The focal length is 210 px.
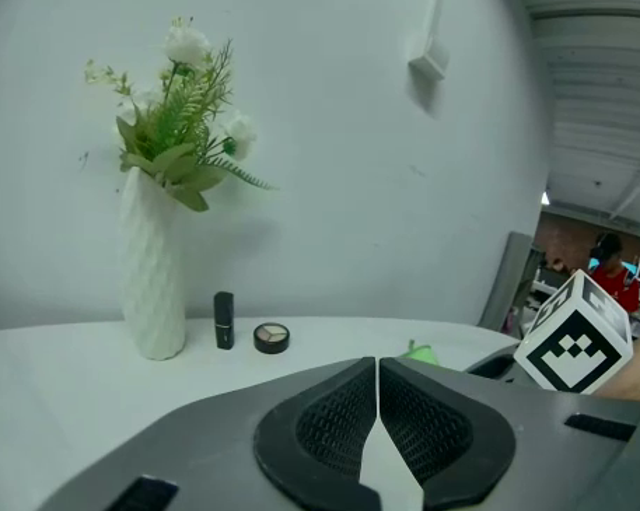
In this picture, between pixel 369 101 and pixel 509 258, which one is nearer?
pixel 369 101

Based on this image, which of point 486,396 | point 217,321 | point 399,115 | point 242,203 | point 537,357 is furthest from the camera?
point 399,115

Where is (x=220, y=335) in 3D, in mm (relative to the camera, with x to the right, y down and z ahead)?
(-129, 99, 260)

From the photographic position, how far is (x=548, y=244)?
320.3 cm

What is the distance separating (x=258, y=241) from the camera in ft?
1.113

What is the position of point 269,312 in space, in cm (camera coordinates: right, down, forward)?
(-9.2, 10.2, 37.9)

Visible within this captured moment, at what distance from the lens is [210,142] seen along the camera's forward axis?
214 mm

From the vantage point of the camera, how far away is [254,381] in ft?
0.744

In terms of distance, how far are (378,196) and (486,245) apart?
702 millimetres

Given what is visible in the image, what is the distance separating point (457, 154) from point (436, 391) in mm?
648

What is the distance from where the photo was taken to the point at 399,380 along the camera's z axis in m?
0.080

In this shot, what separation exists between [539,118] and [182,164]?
1.858 meters

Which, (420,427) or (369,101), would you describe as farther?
(369,101)

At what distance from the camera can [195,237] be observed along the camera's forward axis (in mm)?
295

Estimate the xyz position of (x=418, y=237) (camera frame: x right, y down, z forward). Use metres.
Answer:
(0.253, -0.049, 0.509)

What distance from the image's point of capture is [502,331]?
0.946 metres

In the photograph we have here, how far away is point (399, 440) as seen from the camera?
75 millimetres

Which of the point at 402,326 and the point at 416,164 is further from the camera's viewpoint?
the point at 416,164

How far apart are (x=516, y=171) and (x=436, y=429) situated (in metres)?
1.245

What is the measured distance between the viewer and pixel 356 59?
29.7 centimetres

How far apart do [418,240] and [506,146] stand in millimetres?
686

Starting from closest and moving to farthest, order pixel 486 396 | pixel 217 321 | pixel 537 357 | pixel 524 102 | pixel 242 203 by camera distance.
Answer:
pixel 486 396 < pixel 537 357 < pixel 217 321 < pixel 242 203 < pixel 524 102

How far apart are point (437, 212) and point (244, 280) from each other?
50.3 centimetres
